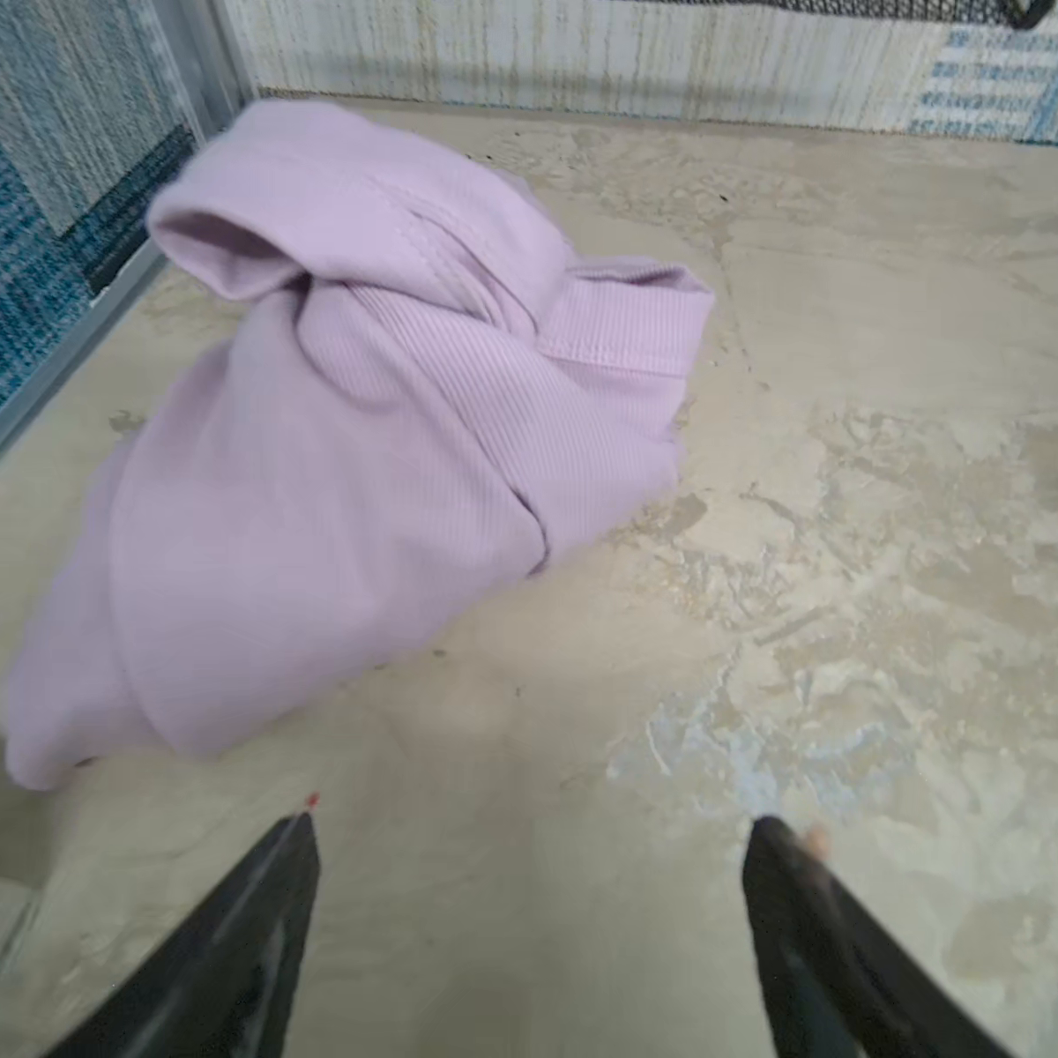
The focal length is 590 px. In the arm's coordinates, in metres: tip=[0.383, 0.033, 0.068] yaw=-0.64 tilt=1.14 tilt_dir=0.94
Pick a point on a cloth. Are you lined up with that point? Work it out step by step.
Cloth: at (355, 439)
Going straight down, the gripper lands at: (526, 907)
Error right in the picture ≈ -0.038 m
Error up in the picture ≈ 0.076 m
Picture right, in the arm's axes = (cos(yaw), sin(yaw)) = (cos(-0.64), sin(-0.64)) = (0.802, -0.597)
Picture up, in the arm's axes = (-sin(yaw), cos(yaw)) = (0.597, 0.802)
Move = error right × picture right + error up × picture up = -0.038 × (0.802, -0.597) + 0.076 × (0.597, 0.802) = (0.015, 0.084) m
Goal = tip + move = (0.383, 0.033) + (0.015, 0.084) = (0.398, 0.117) m
Distance to move = √(0.015² + 0.084²) = 0.085 m
Lined up (within 0.02 m)? 0.085 ≥ 0.02, so no
